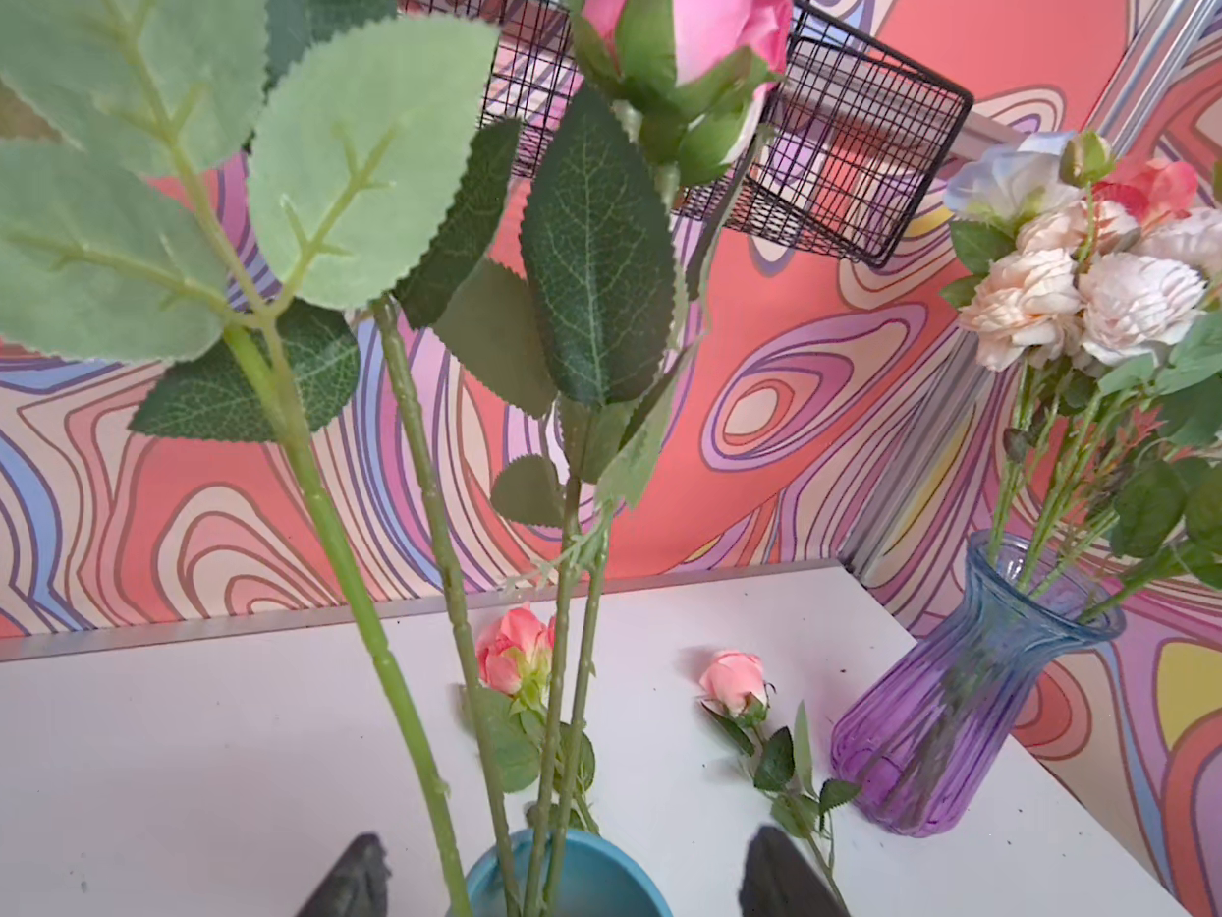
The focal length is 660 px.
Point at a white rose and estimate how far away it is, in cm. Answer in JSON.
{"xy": [1139, 293], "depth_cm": 38.2}
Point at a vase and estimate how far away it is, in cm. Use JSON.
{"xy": [917, 739], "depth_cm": 50.1}
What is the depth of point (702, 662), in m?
0.627
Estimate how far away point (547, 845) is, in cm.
21.5
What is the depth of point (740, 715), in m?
0.549
